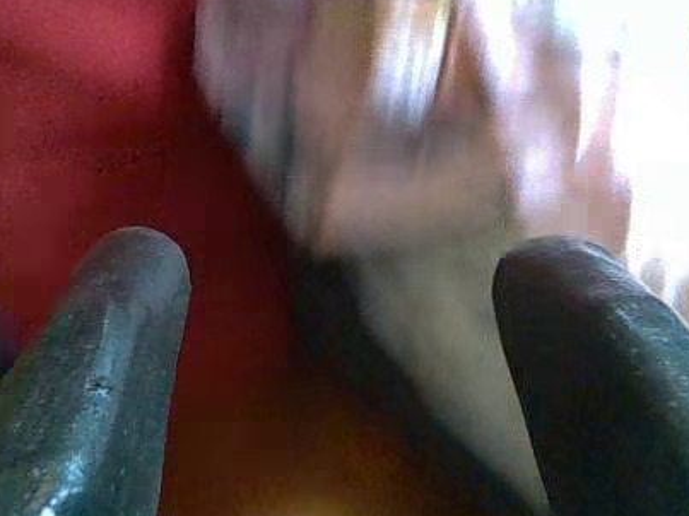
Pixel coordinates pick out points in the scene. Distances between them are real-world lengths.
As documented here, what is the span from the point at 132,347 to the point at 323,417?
0.821 m

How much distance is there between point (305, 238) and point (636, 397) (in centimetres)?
52.8

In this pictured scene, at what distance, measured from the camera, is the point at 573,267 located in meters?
0.091

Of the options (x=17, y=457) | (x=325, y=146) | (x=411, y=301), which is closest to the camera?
(x=17, y=457)

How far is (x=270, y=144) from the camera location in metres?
0.557

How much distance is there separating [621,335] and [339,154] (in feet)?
1.482

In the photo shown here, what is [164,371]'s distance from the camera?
0.083 m

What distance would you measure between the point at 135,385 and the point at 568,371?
5.0cm

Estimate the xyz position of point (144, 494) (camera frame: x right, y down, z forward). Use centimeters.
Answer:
(-2.1, 2.5, 7.2)

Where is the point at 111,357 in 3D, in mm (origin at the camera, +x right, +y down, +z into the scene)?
(-23, 10, 66)

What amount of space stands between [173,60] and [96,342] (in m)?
0.542

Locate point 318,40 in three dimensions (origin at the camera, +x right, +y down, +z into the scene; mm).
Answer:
(-21, -170, 532)

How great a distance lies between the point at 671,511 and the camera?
0.211ft

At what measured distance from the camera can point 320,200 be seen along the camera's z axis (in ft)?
1.806

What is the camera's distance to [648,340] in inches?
2.84

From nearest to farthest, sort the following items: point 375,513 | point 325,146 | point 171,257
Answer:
point 171,257 < point 325,146 < point 375,513

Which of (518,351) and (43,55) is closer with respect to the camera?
(518,351)

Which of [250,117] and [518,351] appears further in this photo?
[250,117]

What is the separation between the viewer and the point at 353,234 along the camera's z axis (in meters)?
0.534

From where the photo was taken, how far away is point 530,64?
0.494 metres

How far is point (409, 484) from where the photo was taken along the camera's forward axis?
84.5cm

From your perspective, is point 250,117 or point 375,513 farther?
point 375,513
